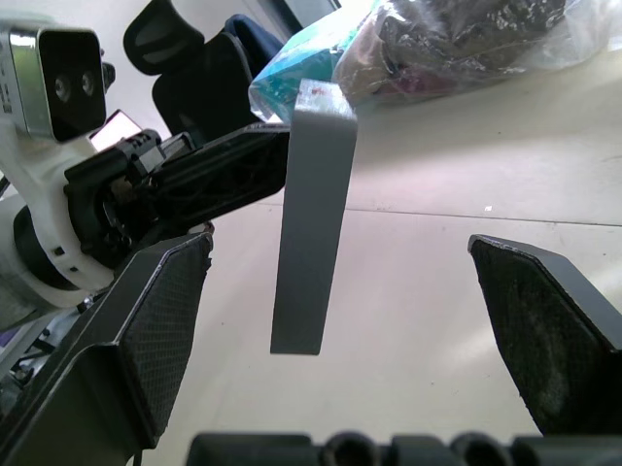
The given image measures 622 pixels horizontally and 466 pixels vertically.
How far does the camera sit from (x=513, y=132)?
1.034 feet

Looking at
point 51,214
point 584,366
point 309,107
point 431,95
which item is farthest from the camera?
point 431,95

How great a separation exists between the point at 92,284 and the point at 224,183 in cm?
7.2

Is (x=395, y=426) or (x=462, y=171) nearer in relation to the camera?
(x=395, y=426)

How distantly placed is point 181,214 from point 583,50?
13.90 inches

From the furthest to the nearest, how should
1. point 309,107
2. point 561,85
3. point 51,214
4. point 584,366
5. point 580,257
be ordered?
point 561,85 > point 580,257 > point 51,214 > point 309,107 > point 584,366

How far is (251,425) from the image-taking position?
28.5 centimetres

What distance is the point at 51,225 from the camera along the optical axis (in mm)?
147

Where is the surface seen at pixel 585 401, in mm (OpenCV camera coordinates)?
(45, 29, 62)

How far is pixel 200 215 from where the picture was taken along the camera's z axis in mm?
160

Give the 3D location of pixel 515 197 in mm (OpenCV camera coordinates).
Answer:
(146, -23, 270)

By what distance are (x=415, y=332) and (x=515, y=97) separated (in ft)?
0.784

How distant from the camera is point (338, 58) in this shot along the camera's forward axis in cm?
44.6

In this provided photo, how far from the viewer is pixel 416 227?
1.034 ft

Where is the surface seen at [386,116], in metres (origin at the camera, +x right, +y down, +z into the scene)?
(0.094, -0.142, 0.477)

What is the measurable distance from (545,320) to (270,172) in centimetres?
10.7

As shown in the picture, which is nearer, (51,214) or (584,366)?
(584,366)

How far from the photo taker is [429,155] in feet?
1.208

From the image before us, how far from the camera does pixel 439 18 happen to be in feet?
1.162

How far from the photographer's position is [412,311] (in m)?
0.262

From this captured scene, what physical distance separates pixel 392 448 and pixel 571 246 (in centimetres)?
22.0

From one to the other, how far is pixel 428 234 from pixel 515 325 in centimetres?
22.6
